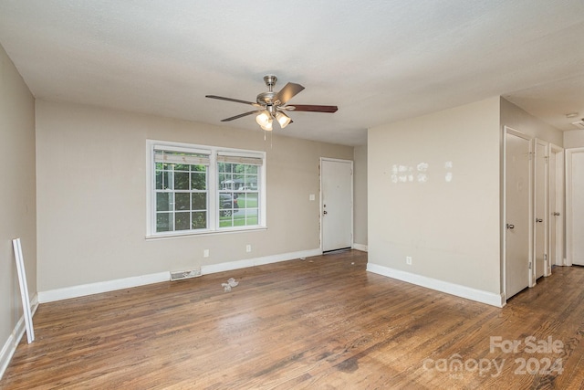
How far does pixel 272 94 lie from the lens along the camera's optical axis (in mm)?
2566

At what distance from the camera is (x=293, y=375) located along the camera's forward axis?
2.02 metres

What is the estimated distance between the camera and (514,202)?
137 inches

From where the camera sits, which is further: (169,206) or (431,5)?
(169,206)

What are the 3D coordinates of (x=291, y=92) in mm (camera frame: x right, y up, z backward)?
(-4, 869, -2350)

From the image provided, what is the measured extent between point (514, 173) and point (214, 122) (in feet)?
14.0

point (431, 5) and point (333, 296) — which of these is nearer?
point (431, 5)

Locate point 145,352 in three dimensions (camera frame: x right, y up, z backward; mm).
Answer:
(-1232, -1321, -2326)

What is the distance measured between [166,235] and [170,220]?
0.76ft

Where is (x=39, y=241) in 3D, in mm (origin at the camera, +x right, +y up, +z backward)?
(-3048, -562, -3340)

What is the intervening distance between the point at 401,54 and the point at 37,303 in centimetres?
469

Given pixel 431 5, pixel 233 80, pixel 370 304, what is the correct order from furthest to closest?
1. pixel 370 304
2. pixel 233 80
3. pixel 431 5

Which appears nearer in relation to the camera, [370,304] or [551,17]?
[551,17]

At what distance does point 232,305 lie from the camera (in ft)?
10.8

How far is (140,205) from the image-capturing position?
3.98 metres

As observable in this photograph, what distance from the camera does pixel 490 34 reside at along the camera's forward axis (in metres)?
1.97

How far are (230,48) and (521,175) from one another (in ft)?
12.8

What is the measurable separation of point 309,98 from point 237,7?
167 cm

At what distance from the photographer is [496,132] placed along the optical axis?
10.6ft

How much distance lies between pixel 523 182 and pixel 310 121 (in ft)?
9.92

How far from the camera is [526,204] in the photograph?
147 inches

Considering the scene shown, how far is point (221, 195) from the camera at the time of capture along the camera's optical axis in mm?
4773

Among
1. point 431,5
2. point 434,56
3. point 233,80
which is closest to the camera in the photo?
point 431,5
